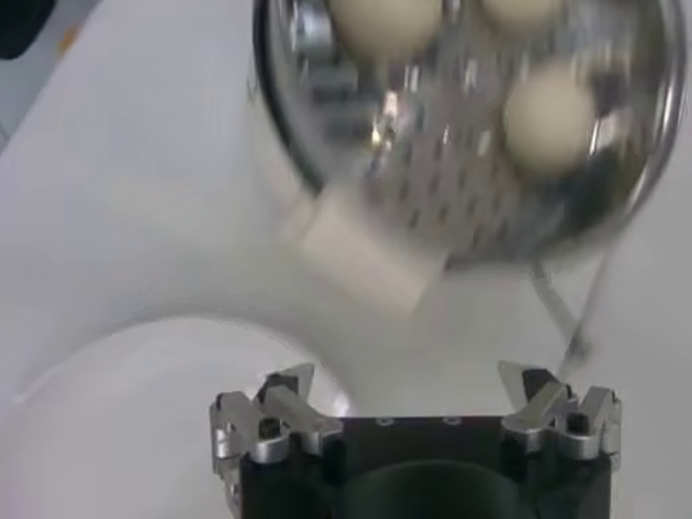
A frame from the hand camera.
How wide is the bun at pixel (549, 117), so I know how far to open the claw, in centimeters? I'd estimate 7.0 centimeters.
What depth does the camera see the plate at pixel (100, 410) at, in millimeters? 381 millimeters, roughly.
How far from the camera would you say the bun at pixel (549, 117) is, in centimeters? It's 33.2 centimeters away.
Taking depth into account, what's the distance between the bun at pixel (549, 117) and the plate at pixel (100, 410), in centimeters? That's roughly 41.7 centimeters.
